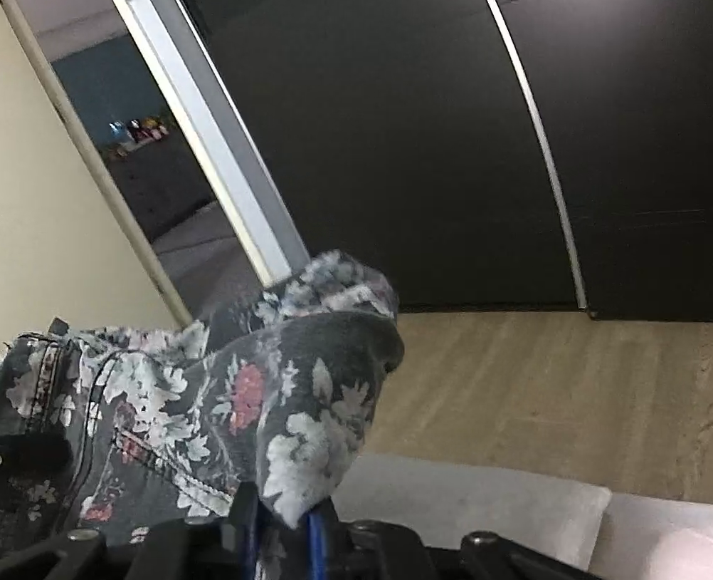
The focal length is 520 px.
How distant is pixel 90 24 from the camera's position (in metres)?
3.114

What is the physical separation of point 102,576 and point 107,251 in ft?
7.768

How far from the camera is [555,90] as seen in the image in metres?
1.186

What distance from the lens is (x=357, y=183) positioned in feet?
5.463

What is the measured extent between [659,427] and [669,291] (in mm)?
404

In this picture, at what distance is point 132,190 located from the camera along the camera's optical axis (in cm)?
335.7

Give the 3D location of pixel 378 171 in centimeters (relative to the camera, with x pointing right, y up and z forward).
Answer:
(7.2, 35.7, 160.5)

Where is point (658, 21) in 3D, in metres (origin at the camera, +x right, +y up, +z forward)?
(0.674, 0.611, 0.944)

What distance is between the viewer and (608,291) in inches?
55.38

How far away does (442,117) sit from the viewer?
4.613 ft

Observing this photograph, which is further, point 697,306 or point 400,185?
point 400,185

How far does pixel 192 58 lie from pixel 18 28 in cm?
116.0

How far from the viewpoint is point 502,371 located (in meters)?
1.489

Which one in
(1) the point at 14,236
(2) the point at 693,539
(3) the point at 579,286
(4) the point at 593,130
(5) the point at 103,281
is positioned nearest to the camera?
(2) the point at 693,539

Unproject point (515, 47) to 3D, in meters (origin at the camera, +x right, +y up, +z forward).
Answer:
(0.393, 0.590, 1.175)

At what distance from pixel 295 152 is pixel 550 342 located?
98.1cm

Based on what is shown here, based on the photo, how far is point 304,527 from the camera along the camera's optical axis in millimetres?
109

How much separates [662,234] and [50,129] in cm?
233.2

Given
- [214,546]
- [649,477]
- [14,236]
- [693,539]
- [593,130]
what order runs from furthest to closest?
[14,236], [593,130], [649,477], [693,539], [214,546]

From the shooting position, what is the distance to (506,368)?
1491 millimetres

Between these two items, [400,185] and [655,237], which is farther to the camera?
[400,185]

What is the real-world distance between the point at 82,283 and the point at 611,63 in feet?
6.682

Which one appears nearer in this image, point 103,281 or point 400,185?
point 400,185
